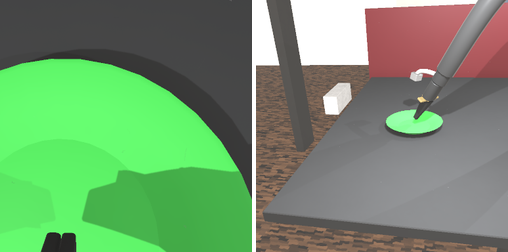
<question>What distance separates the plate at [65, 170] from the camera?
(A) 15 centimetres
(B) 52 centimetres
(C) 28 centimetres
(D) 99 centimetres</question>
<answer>(A) 15 centimetres</answer>
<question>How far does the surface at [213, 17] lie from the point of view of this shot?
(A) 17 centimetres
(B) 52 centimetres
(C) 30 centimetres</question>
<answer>(A) 17 centimetres</answer>
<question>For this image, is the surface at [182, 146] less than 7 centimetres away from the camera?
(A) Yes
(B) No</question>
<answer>(B) No</answer>
